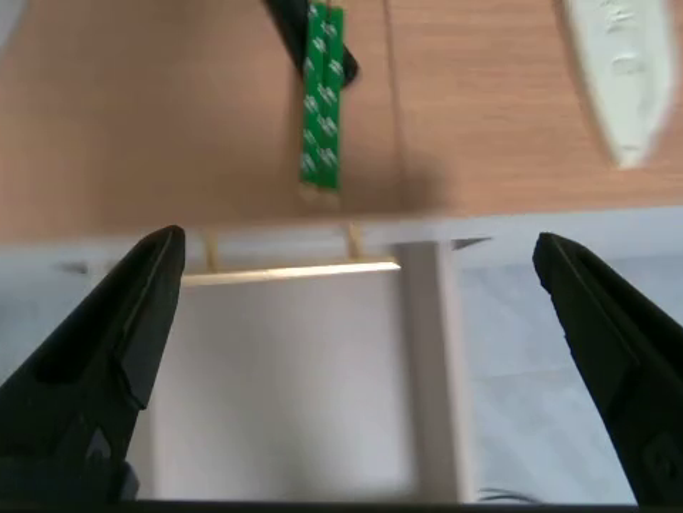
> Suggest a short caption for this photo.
Gripper's view over an open drawer
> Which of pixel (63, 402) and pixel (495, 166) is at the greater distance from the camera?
pixel (495, 166)
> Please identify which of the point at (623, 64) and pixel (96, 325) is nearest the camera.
pixel (96, 325)
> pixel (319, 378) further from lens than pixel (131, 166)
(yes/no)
yes
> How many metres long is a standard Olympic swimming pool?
50 metres
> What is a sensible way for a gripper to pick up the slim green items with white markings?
Close the jaws gently across their narrow width so they don't bend or get crushed.
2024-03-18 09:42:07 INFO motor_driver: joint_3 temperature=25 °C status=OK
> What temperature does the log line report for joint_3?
The log line reports 25 °C for joint_3.
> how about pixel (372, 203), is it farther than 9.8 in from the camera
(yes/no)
no
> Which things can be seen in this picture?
Wooden surface, open drawer with gold handle, green packets, black object, white object, gripper jaws, floor
